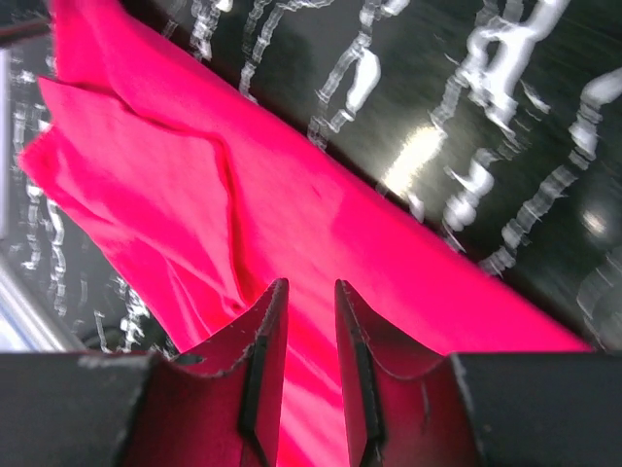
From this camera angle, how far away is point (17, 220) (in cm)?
42.3

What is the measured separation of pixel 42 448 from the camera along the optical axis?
0.03 metres

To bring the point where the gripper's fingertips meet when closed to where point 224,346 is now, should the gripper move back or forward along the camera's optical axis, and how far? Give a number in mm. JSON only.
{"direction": "back", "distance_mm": 67}

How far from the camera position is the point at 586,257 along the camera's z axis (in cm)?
14.5

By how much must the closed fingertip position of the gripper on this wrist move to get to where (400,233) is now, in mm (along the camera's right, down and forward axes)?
(41, -22, 24)

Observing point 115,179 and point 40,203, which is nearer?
point 115,179

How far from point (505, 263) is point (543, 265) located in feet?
0.05

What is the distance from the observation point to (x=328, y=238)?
19.2 cm

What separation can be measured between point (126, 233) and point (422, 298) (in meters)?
0.23

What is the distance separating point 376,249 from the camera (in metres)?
0.18

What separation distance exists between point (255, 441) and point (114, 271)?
0.31 metres

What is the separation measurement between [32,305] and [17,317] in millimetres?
58

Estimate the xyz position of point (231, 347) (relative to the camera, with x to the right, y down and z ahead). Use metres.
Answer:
(-0.018, 0.024, 0.082)

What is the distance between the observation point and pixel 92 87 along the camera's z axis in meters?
0.26

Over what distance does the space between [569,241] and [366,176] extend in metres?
0.09

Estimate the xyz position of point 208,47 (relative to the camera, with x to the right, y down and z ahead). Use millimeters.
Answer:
(-62, -111, 220)

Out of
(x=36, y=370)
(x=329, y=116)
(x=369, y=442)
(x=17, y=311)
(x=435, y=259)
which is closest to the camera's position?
(x=36, y=370)

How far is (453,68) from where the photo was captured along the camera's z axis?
0.508 ft

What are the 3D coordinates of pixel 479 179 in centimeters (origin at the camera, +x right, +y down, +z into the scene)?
(6.9, -2.4, 15.9)

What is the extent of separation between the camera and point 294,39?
190 mm

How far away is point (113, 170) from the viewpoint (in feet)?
0.90

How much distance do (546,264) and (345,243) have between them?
87 mm

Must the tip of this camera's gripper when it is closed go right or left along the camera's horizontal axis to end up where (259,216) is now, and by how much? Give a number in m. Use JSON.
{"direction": "left", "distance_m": 0.029}

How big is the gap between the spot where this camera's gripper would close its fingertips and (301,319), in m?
0.07

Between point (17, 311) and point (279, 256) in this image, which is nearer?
point (279, 256)

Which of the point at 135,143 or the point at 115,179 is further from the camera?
the point at 115,179

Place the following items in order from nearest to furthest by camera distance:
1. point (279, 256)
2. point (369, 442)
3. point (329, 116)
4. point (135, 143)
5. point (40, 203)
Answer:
1. point (369, 442)
2. point (329, 116)
3. point (279, 256)
4. point (135, 143)
5. point (40, 203)
